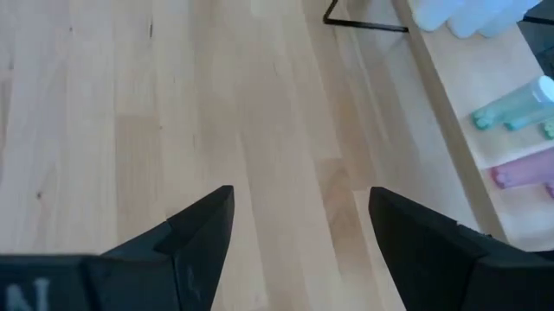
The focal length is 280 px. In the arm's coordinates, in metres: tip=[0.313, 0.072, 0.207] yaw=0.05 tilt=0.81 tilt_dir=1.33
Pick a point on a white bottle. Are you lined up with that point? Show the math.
White bottle: pixel (468, 20)
Spot straight below the gripper: (227, 246)
Offset right in the picture ≈ 0.231 m
Offset up in the picture ≈ 0.236 m
Picture right, in the arm's axes = (cos(yaw), sin(yaw)) = (cos(0.05), sin(0.05)) = (0.999, 0.050)
Picture up, in the arm's axes = (-sin(yaw), cos(yaw)) = (-0.050, 0.999)
Move = offset right × picture right + offset up × picture up = 0.231 × (0.999, 0.050) + 0.236 × (-0.050, 0.999) = (0.219, 0.247) m
Goal = tip + move = (0.313, 0.072) + (0.219, 0.247) = (0.532, 0.319) m
Length of the move = √(0.219² + 0.247²) = 0.330 m
Lined up (within 0.02 m)? 0.330 ≥ 0.02, so no
